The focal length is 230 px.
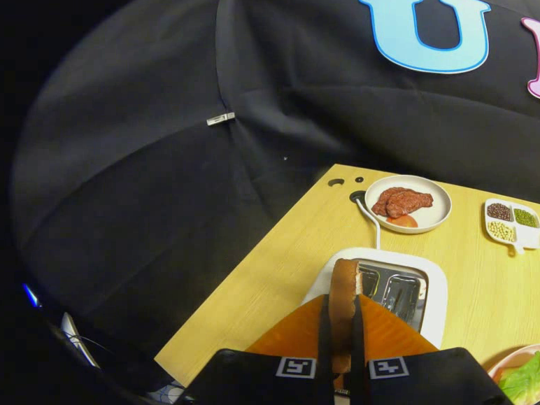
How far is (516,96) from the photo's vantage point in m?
0.23

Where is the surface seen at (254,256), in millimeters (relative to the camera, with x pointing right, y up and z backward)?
(-35, -117, -436)

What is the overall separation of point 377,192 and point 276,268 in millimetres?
296

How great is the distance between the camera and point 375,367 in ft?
0.18

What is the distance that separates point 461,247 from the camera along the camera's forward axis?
11.53 inches

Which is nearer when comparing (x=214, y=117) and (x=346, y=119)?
(x=346, y=119)

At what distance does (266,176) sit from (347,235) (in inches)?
20.30

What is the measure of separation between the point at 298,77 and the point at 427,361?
734 millimetres

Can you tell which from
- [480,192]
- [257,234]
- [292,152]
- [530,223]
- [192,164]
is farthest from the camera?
[257,234]

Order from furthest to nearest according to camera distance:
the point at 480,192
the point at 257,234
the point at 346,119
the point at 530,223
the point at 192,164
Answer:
the point at 257,234 > the point at 192,164 > the point at 346,119 > the point at 480,192 > the point at 530,223

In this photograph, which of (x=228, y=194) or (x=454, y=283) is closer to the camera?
(x=454, y=283)

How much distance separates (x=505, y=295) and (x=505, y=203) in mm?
277

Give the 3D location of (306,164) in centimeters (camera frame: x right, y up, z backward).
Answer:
(12.6, 15.4, -79.7)

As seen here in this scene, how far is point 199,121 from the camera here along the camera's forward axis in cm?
67.0

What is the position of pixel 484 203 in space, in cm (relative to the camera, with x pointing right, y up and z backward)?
(47.5, 0.0, -35.1)

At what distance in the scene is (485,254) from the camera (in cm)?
26.0

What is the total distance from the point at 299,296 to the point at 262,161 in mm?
612

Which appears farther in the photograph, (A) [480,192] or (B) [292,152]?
(B) [292,152]

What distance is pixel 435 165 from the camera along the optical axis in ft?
1.62

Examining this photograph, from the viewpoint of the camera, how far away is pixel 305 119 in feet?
2.24

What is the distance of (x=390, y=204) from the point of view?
1.372ft

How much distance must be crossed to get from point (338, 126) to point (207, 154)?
1.385ft

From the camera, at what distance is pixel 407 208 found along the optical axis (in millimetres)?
397
